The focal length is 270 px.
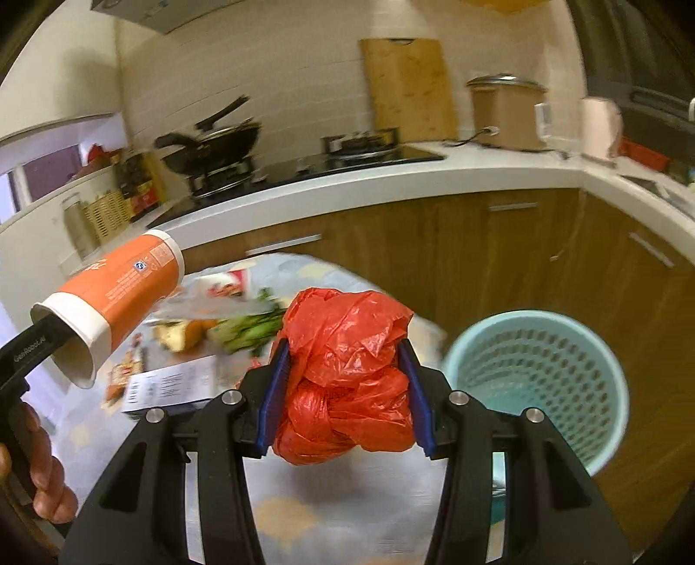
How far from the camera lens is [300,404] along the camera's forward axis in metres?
0.10

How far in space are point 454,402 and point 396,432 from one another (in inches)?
1.17

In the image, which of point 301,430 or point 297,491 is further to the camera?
point 297,491

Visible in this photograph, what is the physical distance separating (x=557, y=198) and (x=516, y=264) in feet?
0.69

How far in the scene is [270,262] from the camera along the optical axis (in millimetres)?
460

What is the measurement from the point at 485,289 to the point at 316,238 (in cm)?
44.4

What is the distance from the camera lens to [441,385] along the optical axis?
3.32 inches

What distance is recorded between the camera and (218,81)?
717 millimetres

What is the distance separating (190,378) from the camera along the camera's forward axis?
0.23m

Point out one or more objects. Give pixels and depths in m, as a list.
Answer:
- light blue perforated bin [539,383]: 0.356 m
- cooker [506,113]: 0.555 m
- printed box [174,387]: 0.219 m
- cutting board [408,87]: 0.769 m
- crumpled red plastic bag [348,370]: 0.098 m

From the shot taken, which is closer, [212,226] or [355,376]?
[355,376]

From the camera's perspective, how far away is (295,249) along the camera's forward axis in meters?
0.51

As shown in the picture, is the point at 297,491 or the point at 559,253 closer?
the point at 297,491

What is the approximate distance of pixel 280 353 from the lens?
4.05 inches

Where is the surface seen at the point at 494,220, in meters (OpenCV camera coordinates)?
(0.328, -0.136, 0.516)

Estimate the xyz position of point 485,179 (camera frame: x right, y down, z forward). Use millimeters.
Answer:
(276, -203, 451)

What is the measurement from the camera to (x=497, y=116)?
57.8cm

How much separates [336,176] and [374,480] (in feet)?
1.57
